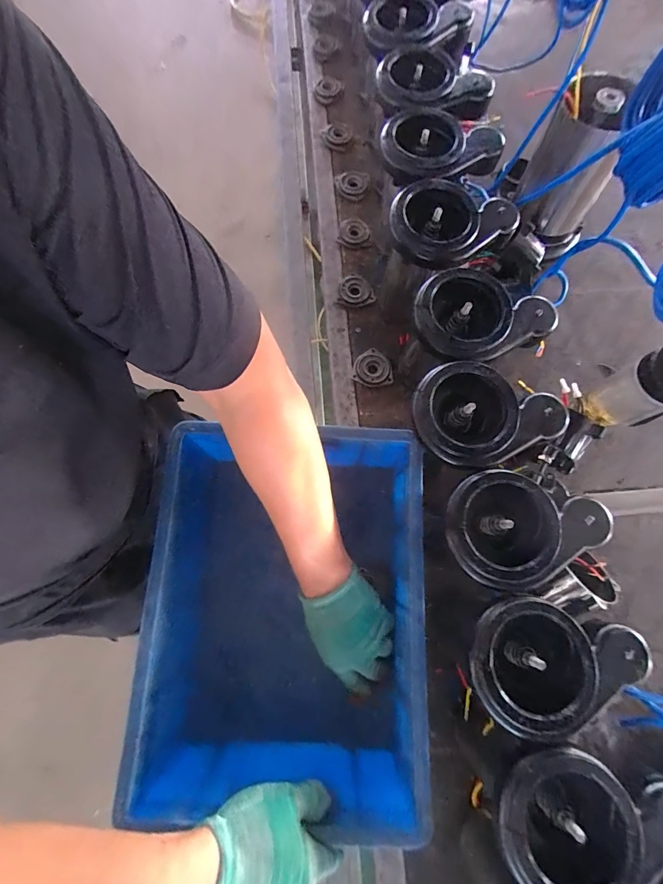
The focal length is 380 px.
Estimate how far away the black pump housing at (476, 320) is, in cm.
46.5
